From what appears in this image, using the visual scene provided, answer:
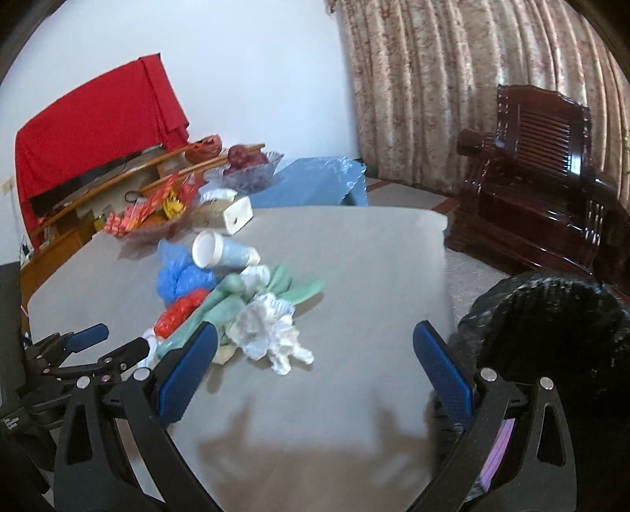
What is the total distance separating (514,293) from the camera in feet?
0.622

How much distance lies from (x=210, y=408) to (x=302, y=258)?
9.47 inches

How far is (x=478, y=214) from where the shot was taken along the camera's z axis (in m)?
0.933

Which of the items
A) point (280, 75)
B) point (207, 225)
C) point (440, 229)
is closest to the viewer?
point (440, 229)

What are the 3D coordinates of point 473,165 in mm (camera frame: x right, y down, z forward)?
(762, -448, 922)

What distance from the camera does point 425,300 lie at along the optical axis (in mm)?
248

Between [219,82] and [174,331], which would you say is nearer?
[174,331]

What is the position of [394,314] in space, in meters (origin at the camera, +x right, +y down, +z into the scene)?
(0.083, 0.059, 0.242)

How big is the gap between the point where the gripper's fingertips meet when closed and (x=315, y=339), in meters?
0.111

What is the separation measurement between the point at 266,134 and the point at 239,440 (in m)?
2.052

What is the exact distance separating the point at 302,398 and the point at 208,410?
0.294 ft

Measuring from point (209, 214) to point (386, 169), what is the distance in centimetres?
207.6

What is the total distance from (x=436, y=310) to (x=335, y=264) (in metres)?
0.150

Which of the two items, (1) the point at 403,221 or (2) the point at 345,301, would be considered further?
(1) the point at 403,221

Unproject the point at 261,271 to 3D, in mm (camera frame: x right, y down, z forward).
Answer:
(-69, 17, 301)

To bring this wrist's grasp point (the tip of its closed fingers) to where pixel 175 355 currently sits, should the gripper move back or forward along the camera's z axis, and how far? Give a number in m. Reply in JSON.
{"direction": "back", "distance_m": 0.053}

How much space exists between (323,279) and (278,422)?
0.187 metres

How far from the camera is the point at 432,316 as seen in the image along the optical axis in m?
0.227

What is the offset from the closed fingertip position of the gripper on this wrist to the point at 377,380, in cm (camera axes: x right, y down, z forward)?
(5.2, 6.8, 5.3)

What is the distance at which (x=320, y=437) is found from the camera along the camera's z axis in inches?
5.76

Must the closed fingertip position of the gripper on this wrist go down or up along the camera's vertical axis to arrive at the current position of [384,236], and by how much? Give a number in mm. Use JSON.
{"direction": "up", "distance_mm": 71}

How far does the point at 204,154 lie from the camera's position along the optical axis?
1244 millimetres

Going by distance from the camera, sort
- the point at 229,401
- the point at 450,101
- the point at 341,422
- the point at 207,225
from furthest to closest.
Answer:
the point at 450,101 → the point at 207,225 → the point at 229,401 → the point at 341,422

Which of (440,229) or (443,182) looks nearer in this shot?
(440,229)

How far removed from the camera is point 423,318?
0.228 m

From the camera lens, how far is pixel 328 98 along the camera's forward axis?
199.0 centimetres

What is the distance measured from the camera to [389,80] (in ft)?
5.309
